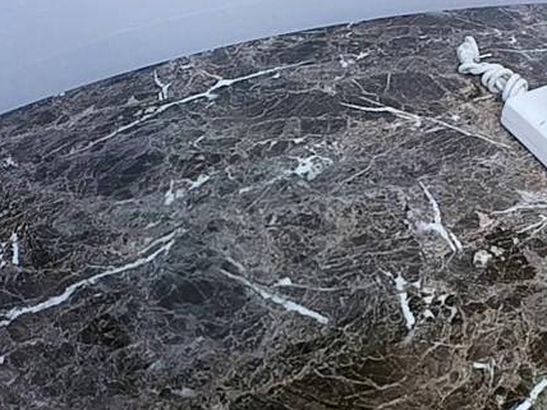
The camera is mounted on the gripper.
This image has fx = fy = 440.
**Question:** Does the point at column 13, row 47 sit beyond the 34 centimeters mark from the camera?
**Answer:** yes

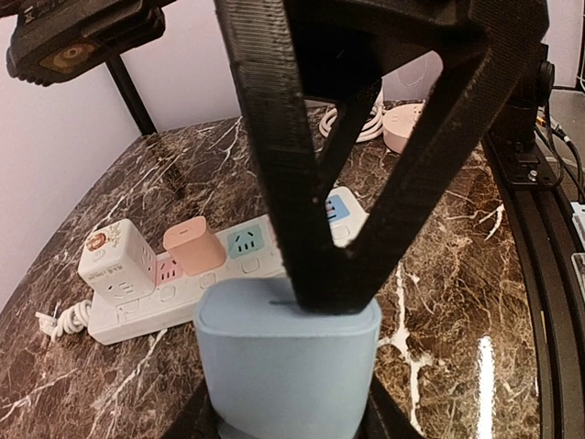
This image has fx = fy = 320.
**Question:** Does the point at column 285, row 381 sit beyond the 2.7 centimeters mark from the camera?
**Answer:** yes

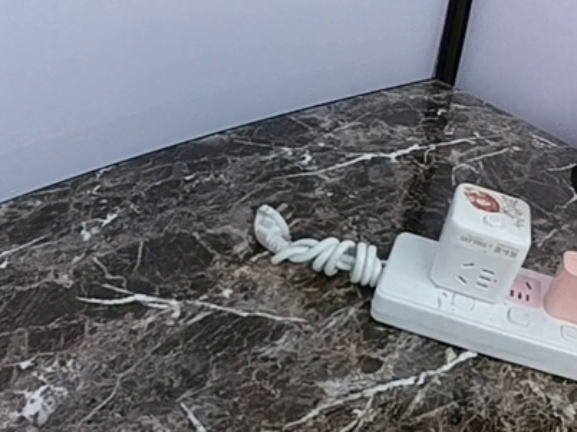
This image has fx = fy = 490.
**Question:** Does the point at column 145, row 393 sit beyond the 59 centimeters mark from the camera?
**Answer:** no

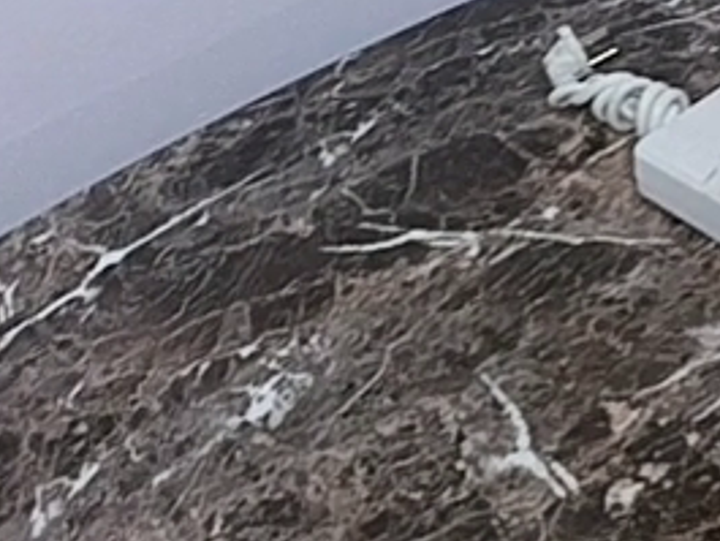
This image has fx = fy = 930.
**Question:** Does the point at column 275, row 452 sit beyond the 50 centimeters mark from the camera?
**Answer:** no

